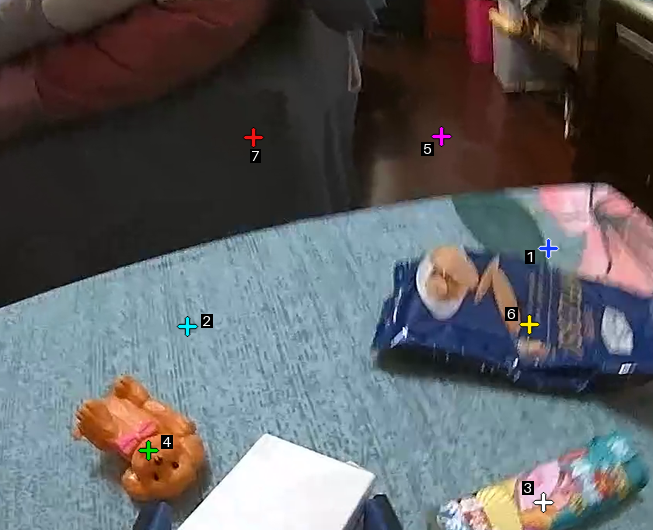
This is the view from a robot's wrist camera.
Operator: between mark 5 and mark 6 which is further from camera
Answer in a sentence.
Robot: The farther one is mark 5.
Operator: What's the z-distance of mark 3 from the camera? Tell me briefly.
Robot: 11.8 cm, roughly.
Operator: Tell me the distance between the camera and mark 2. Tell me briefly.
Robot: 18.8 cm, roughly.
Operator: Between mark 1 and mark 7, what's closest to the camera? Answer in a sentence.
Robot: Mark 1 sits closer.
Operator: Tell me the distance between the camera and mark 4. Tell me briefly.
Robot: Around 12.4 cm.
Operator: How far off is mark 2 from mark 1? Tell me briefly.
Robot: Straight line: 17.9 cm.
